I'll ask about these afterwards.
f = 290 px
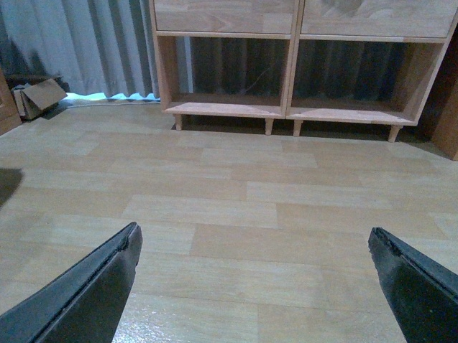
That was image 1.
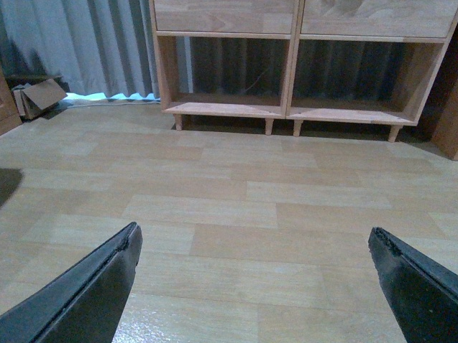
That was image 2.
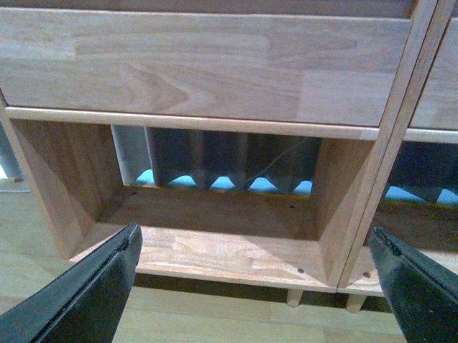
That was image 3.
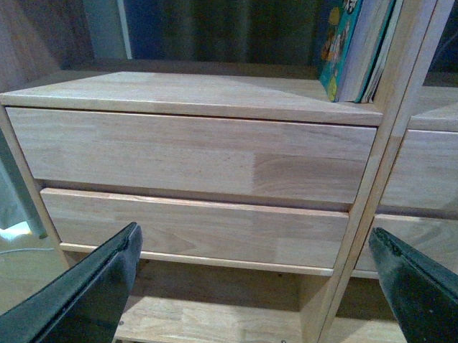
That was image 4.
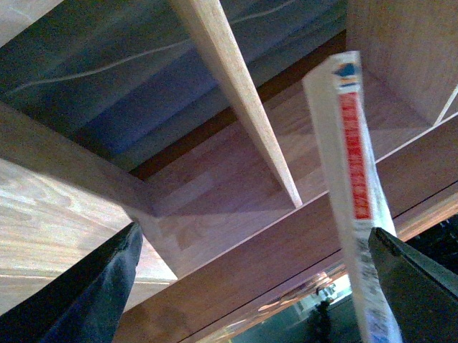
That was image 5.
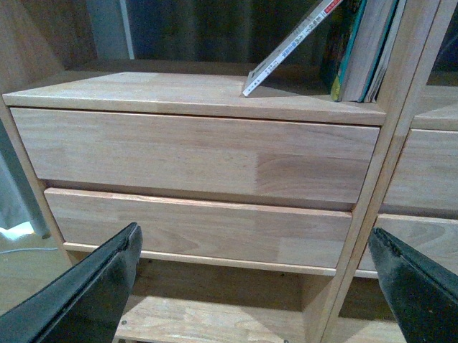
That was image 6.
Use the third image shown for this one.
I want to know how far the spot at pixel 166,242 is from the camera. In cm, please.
about 66.9 centimeters
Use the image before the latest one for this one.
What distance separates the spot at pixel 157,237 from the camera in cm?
about 70.9 centimeters
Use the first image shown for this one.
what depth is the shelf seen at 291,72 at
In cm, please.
about 127.0 centimeters
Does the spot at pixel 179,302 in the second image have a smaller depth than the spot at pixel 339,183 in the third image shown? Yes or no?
no
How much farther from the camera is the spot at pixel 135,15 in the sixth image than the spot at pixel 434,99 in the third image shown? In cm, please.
35.9 centimeters
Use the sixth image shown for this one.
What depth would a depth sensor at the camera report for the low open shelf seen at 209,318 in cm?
about 82.6 centimeters
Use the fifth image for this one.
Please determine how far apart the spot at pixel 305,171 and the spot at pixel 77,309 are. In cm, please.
about 63.5 centimeters
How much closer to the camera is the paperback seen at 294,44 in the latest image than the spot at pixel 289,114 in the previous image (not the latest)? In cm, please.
35.2 centimeters
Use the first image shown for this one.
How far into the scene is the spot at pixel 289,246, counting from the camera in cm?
about 78.6 centimeters
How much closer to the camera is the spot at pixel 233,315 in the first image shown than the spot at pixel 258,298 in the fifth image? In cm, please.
13.8 centimeters
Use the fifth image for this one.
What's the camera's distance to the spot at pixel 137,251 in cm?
about 9.9 centimeters
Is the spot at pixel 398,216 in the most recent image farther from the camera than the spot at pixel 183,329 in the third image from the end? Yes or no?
no
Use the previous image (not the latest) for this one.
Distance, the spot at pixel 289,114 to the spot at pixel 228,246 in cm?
about 36.2 centimeters
